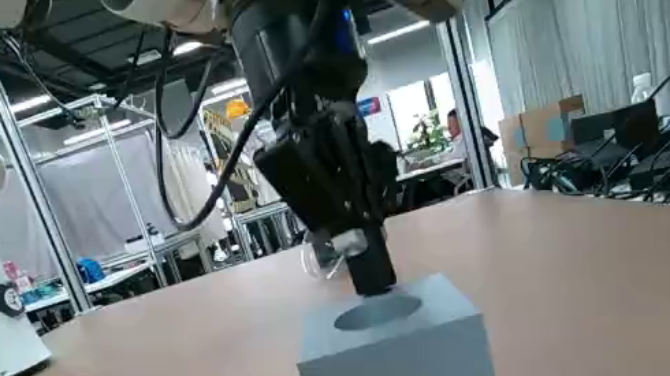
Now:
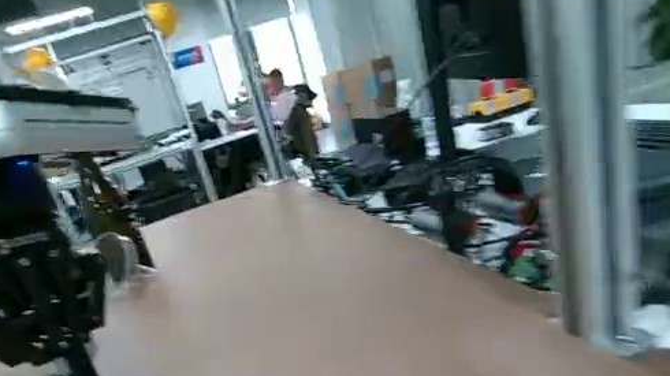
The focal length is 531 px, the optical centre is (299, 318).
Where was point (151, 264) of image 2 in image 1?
hidden
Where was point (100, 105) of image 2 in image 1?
out of view
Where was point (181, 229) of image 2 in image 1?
hidden
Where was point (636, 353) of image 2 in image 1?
out of view
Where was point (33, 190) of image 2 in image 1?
[350, 51]
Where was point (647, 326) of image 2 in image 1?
out of view
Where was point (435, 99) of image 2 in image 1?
out of view
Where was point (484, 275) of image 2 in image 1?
out of view
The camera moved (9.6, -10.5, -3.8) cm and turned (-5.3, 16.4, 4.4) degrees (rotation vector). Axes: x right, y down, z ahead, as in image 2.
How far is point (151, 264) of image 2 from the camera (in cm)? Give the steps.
Same point in image 1: hidden, so can't triangulate
Depth by eye ≈ 95.4 cm
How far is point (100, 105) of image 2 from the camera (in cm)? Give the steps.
Same point in image 1: out of view, so can't triangulate
Depth by eye ≈ 31.4 cm
